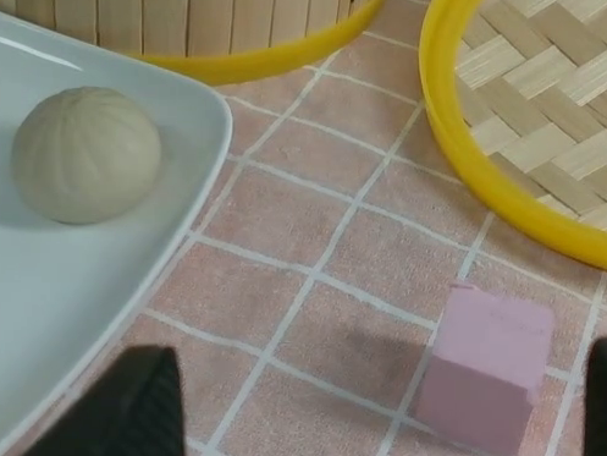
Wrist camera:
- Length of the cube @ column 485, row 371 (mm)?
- I'd say 48 millimeters.
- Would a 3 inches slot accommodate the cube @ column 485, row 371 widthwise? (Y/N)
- Y
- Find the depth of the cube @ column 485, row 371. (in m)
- 0.331 meters.
